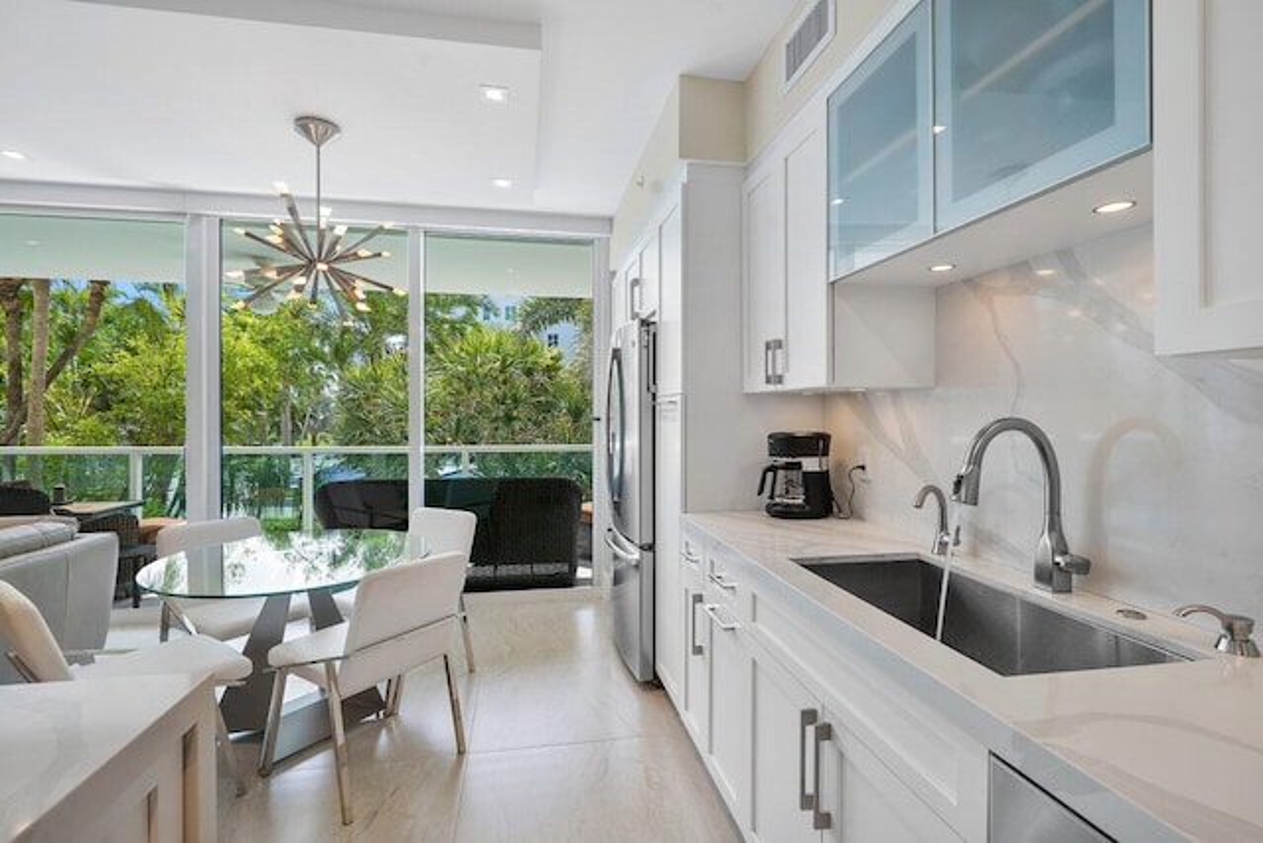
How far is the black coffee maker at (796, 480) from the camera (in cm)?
240.6
